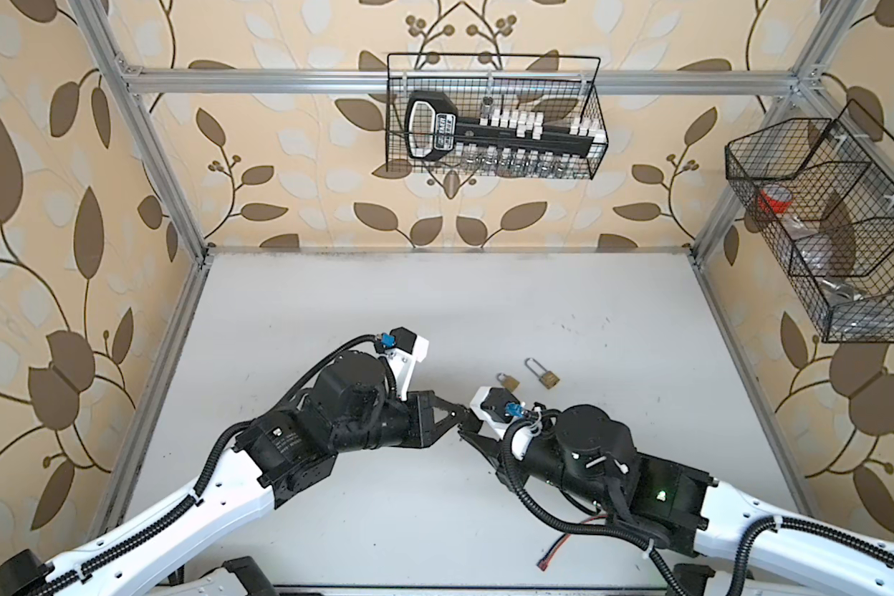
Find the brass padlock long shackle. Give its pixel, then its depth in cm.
(549, 379), 100.6 cm
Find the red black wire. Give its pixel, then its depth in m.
(541, 565), 0.805 m
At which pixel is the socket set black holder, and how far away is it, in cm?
(513, 135), 83.9 cm
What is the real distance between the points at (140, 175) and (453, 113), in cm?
65.2
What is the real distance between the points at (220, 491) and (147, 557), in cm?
7.5
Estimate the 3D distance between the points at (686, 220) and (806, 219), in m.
0.36
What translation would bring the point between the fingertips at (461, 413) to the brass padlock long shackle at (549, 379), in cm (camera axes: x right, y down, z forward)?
19.2, -0.3, 30.3
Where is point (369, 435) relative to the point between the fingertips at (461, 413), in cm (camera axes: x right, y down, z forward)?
-11.4, 0.3, -10.5
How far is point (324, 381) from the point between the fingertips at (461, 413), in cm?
23.4
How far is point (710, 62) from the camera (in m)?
0.93
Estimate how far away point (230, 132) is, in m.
1.04
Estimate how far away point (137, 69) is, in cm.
93.0
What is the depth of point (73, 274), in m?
0.85
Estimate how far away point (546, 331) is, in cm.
109.1
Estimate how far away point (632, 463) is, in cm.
55.9
